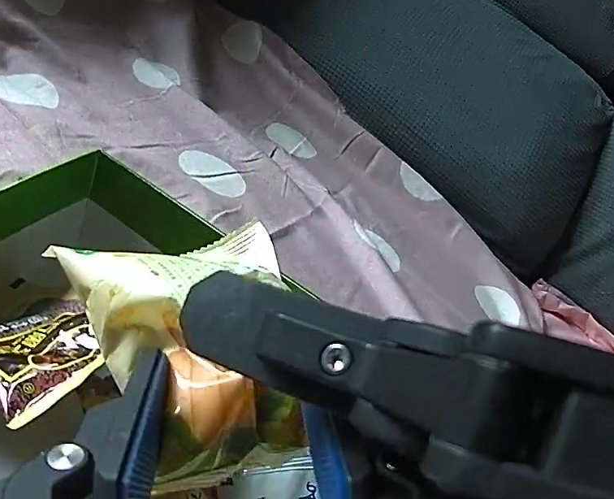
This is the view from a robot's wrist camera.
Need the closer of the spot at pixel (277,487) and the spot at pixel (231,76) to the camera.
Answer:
the spot at pixel (277,487)
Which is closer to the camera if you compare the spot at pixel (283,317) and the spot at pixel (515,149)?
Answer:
the spot at pixel (283,317)
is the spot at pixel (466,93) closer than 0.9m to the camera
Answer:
yes
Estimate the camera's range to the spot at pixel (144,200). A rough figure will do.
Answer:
0.26m
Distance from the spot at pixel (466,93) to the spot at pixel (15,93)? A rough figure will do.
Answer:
0.57m
